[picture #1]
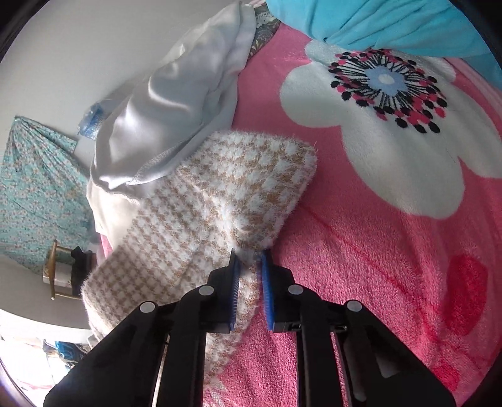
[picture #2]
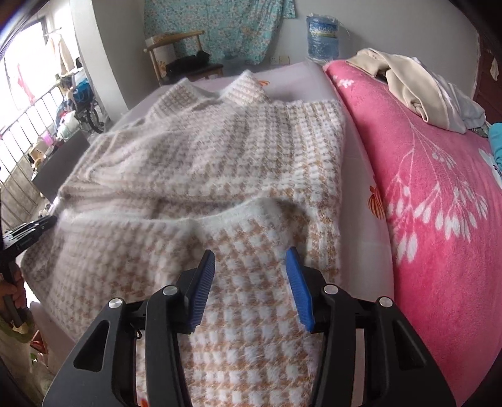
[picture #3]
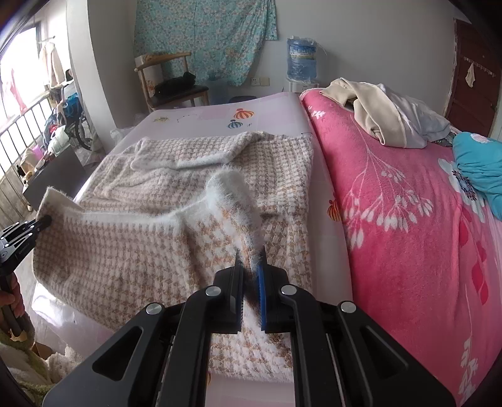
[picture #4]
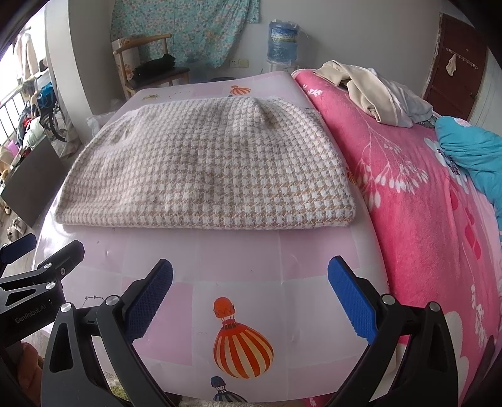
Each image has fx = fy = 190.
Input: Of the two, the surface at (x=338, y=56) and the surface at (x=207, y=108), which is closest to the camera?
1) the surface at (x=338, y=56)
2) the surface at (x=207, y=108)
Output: 2)
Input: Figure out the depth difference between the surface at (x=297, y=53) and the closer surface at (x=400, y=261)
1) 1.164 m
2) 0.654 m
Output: 1)
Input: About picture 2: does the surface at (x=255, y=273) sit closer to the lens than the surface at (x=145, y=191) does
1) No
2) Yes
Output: 2)
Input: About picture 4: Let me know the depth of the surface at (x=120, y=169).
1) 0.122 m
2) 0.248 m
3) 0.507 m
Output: 2)
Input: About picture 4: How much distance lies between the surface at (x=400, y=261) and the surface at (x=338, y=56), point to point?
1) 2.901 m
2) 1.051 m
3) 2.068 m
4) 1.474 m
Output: 3)
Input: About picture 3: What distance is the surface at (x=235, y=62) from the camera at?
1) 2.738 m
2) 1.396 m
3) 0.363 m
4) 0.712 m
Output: 2)
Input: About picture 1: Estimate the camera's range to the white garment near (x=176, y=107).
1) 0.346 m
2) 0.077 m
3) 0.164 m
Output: 3)
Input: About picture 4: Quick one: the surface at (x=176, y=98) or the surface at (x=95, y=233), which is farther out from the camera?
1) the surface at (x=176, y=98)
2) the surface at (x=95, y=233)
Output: 1)
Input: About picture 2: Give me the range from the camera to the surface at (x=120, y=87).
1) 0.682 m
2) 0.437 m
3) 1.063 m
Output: 3)
